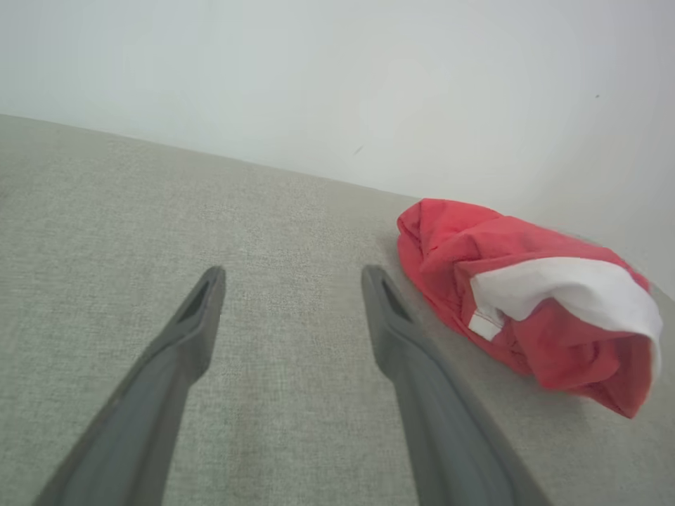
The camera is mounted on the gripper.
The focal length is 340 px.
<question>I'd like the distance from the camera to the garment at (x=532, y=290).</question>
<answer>17.6 cm</answer>
